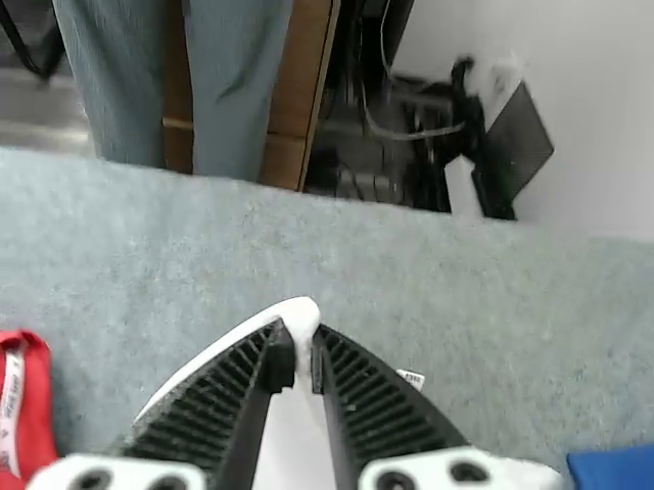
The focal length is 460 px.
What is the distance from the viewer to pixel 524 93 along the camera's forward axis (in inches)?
48.52

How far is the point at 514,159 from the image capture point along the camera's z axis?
125.4 cm

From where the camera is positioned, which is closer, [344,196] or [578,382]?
[578,382]

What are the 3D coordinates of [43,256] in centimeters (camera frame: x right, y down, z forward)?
(-22.9, 1.3, 39.2)

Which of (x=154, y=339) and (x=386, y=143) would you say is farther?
(x=386, y=143)

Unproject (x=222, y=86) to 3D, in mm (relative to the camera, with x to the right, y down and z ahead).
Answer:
(-151, -249, 745)

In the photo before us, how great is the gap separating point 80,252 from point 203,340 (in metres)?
0.13

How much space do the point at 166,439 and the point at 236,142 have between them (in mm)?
799

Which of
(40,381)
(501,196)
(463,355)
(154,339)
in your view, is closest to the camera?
(40,381)

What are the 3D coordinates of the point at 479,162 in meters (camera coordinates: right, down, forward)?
(0.471, -0.228, 1.349)

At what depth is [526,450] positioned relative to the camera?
0.37 metres

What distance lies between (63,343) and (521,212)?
3.711 feet

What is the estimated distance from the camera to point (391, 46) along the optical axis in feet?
5.07

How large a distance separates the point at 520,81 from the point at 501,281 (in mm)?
985

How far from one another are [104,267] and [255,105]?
0.48m

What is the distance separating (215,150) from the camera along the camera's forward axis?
2.823ft

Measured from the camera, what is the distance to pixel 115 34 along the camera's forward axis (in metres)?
0.70

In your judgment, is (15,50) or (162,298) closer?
(162,298)

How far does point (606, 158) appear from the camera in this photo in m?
0.96

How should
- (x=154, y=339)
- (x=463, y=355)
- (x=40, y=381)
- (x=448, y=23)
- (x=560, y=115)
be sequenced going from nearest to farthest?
(x=40, y=381)
(x=154, y=339)
(x=463, y=355)
(x=560, y=115)
(x=448, y=23)

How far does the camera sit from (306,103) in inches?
42.97

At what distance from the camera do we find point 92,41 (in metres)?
0.70

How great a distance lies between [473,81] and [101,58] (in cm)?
114.4
